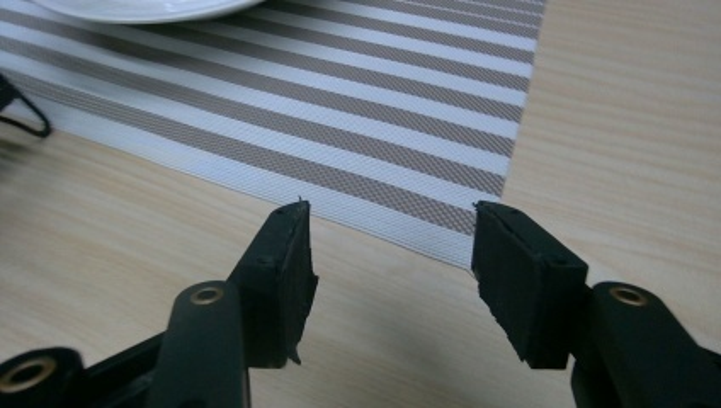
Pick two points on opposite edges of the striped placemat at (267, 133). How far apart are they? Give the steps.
Physical size ~ 22.2 cm
Edge pixels: (73, 133), (516, 133)
Size in pixels = 516 - 73 = 443 px
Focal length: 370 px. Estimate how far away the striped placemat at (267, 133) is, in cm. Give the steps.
Depth = focal length * physical size / size in pixels = 370 * 22.2 / 443 = 18.5 cm
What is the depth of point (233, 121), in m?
0.188
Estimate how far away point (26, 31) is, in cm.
23.3
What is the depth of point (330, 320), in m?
0.137
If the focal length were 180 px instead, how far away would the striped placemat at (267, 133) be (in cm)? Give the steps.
Depth = focal length * physical size / size in pixels = 180 * 22.2 / 443 = 9.0 cm
